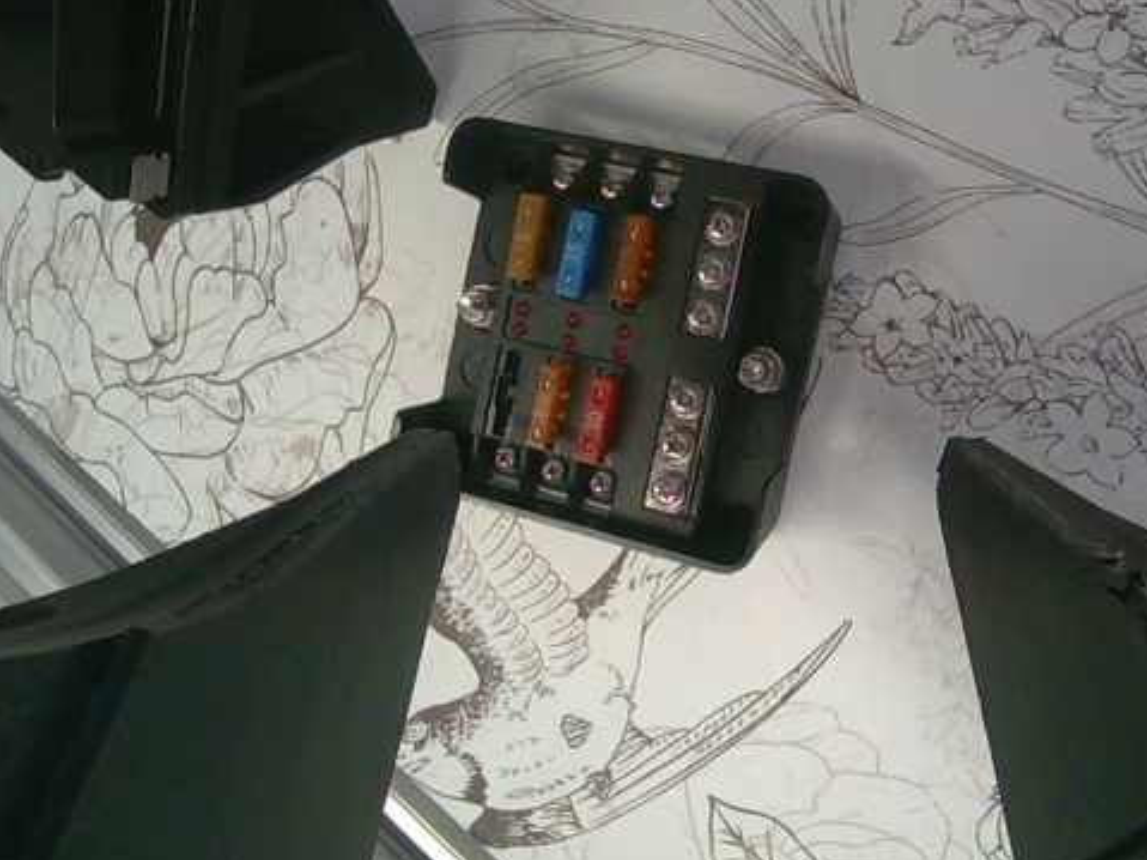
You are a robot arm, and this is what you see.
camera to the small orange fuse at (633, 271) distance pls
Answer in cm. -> Roughly 20.4 cm
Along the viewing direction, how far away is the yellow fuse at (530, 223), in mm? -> Roughly 208 mm
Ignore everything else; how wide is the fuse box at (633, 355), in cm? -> Roughly 8.3 cm
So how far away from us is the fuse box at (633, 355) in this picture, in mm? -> Roughly 211 mm
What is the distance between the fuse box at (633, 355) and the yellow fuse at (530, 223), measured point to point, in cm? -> Roughly 3.7 cm
